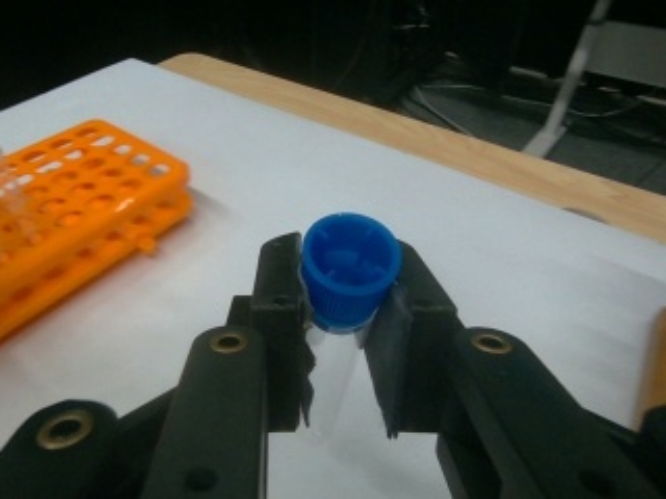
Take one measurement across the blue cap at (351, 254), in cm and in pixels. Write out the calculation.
Real size ~ 2.2 cm
Edge pixels: (351, 215), (351, 329)
Size in pixels = 329 - 215 = 114 px
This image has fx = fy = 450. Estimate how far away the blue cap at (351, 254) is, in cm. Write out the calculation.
Distance from the camera = focal length * real size / size in pixels = 450 * 2.2 / 114 = 8.7 cm
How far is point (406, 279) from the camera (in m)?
0.084
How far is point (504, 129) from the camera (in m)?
1.629
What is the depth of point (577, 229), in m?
0.330
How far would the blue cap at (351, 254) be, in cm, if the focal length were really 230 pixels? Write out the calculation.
Distance from the camera = focal length * real size / size in pixels = 230 * 2.2 / 114 = 4.4 cm
